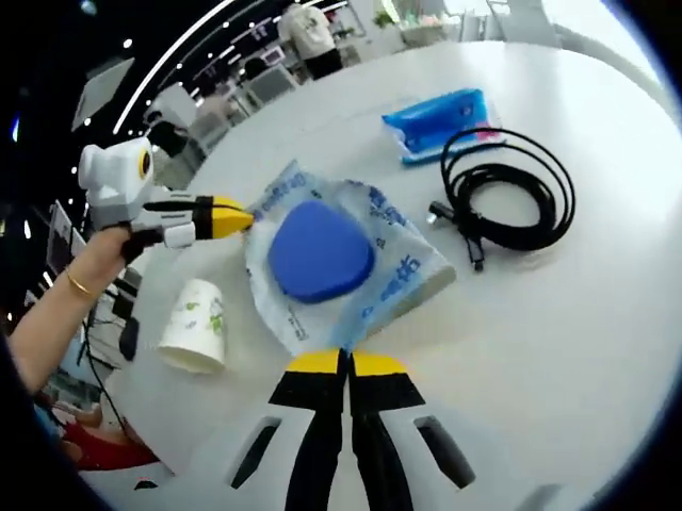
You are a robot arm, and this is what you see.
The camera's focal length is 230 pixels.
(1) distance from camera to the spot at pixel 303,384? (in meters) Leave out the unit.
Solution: 0.074
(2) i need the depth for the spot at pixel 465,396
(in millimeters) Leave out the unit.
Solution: 99
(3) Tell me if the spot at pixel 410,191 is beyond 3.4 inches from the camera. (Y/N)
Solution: Y.
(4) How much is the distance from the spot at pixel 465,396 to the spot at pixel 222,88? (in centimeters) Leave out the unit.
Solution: 368.1
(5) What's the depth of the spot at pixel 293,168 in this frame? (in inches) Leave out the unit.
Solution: 8.4
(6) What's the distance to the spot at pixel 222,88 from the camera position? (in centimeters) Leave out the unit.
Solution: 222.4
